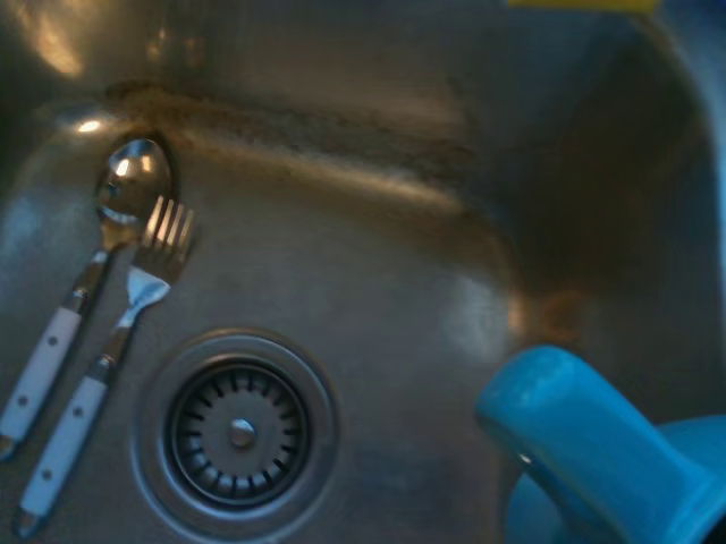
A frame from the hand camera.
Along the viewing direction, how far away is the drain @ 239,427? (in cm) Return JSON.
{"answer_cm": 41.0}
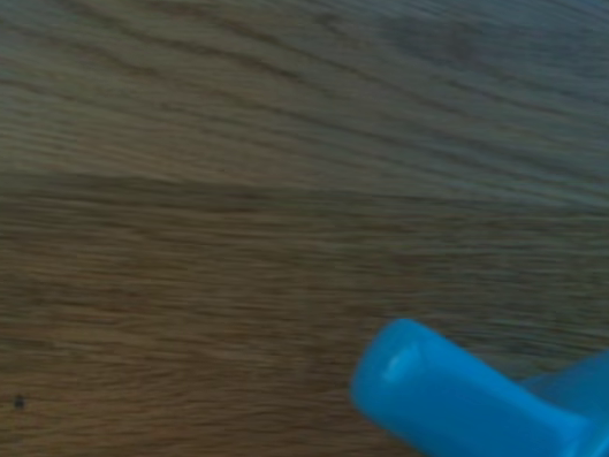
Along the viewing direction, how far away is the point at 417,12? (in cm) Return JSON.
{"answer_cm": 22.4}
